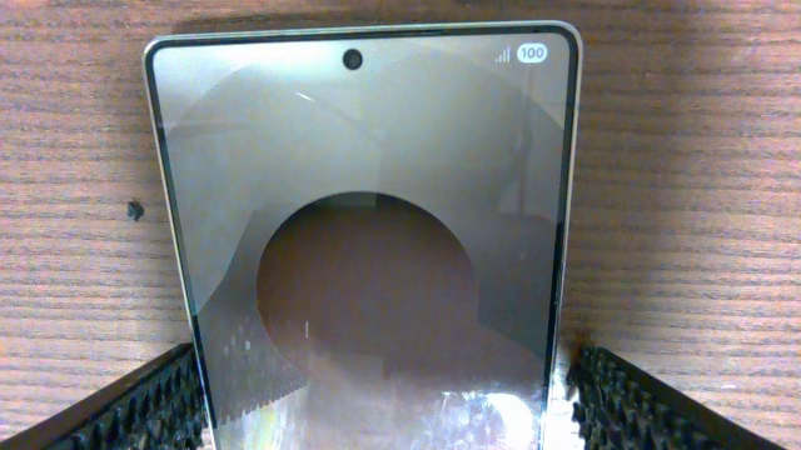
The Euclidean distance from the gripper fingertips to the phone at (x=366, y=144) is 53 millimetres.
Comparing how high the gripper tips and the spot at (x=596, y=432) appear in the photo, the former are higher.
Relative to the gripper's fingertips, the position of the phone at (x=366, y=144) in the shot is higher.
